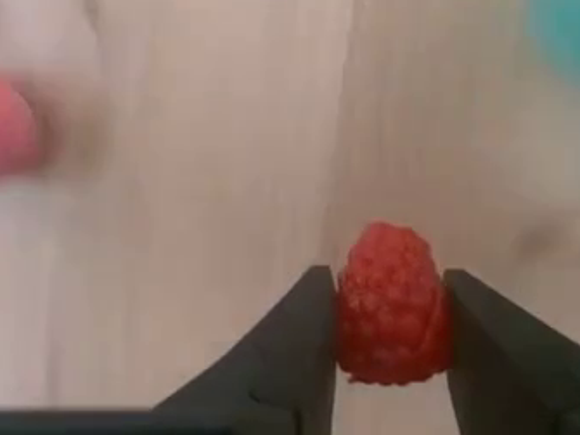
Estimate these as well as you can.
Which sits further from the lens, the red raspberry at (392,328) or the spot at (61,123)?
The spot at (61,123).
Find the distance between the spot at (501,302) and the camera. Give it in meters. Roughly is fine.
0.08 m.
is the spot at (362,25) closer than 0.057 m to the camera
No.
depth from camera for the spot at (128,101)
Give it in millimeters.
139 mm.
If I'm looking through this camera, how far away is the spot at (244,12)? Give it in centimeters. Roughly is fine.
13 cm.
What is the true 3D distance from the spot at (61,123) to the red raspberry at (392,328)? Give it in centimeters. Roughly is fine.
10 cm.
